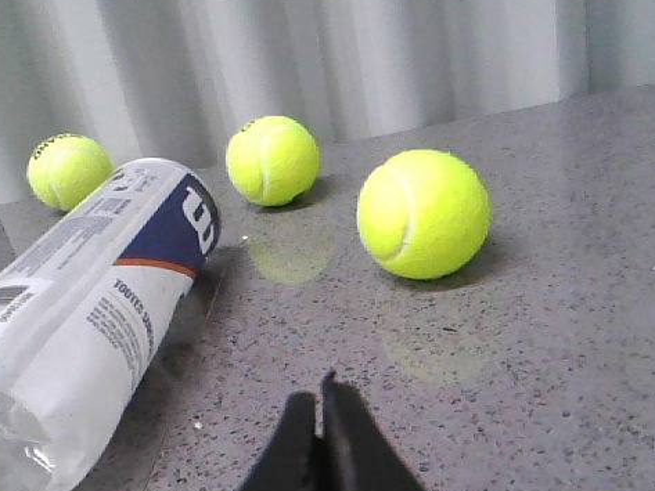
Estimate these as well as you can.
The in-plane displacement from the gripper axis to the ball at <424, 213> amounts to 0.050 m to the right and 0.022 m down.
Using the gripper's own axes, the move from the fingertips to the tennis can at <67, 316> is 0.093 m to the left, 0.040 m down and 0.132 m forward.
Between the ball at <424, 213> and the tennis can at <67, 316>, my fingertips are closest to the tennis can.
